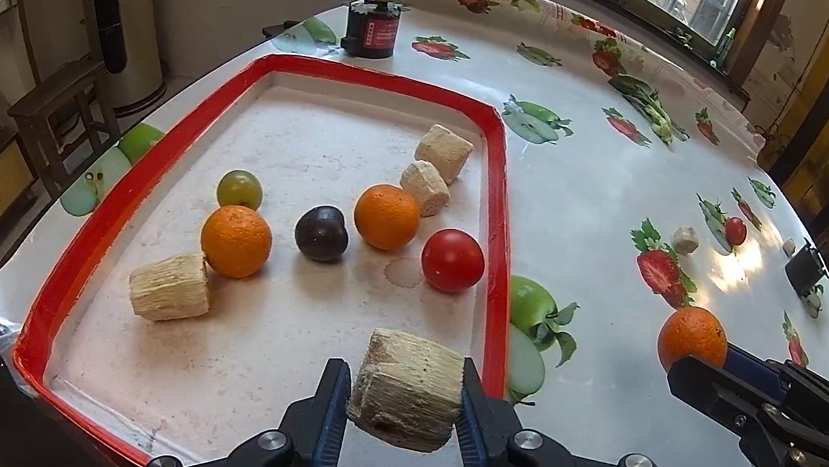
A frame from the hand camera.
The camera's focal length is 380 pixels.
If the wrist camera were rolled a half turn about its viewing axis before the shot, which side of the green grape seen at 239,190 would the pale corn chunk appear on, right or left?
left

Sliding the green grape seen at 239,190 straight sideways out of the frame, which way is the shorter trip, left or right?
left

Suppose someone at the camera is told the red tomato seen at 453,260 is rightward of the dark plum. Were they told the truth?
yes

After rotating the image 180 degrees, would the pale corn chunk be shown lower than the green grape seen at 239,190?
no

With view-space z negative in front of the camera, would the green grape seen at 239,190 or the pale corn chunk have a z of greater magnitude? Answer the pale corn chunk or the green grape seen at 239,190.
the green grape

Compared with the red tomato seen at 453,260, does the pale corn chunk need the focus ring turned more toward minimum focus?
yes

